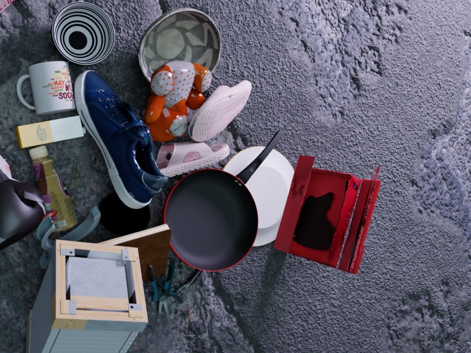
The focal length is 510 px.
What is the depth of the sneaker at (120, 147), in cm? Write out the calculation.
Edge pixels: (84, 71), (148, 204)
Physical span parallel to the image plane ≈ 27.6 cm
Span in pixels = √((148 − 84)² + (204 − 71)²) = 148 px
Depth = focal length × physical span / span in pixels = 510 × 27.6 / 148 = 95.1 cm
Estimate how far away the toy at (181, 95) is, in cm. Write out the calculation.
Edge pixels: (171, 61), (171, 140)
Physical span parallel to the image plane ≈ 15.7 cm
Span in pixels = 140 − 61 = 79 px
Depth = focal length × physical span / span in pixels = 510 × 15.7 / 79 = 101.4 cm
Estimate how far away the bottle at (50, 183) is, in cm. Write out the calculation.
Edge pixels: (35, 147), (68, 229)
Physical span parallel to the image plane ≈ 17.0 cm
Span in pixels = √((68 − 35)² + (229 − 147)²) = 88 px
Depth = focal length × physical span / span in pixels = 510 × 17.0 / 88 = 98.5 cm
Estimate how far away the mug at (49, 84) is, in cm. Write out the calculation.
Edge pixels: (16, 87), (72, 88)
Physical span parallel to the image plane ≈ 10.8 cm
Span in pixels = √((72 − 16)² + (88 − 87)²) = 56 px
Depth = focal length × physical span / span in pixels = 510 × 10.8 / 56 = 98.4 cm
